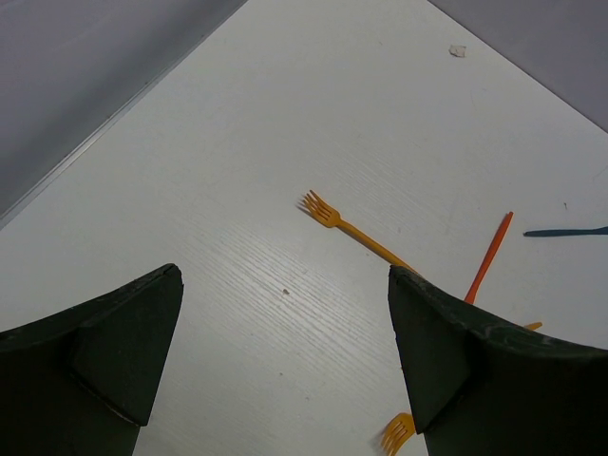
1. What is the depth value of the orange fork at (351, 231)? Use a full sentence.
The scene depth at the orange fork at (351, 231) is 41.6 cm.
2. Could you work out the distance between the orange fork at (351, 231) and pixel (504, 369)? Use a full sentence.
A string stretched from the orange fork at (351, 231) to pixel (504, 369) would measure 35.4 cm.
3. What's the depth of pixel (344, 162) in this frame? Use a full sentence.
The distance from the camera to pixel (344, 162) is 44.2 cm.
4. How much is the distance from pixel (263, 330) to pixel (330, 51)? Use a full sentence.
The 3D distance between pixel (263, 330) and pixel (330, 51) comes to 36.2 cm.
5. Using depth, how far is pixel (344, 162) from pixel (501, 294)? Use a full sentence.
The actual distance between pixel (344, 162) and pixel (501, 294) is close to 24.2 cm.
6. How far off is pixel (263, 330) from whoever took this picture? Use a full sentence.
Pixel (263, 330) sits 36.6 cm from the camera.
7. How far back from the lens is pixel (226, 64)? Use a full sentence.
The scene depth at pixel (226, 64) is 44.6 cm.
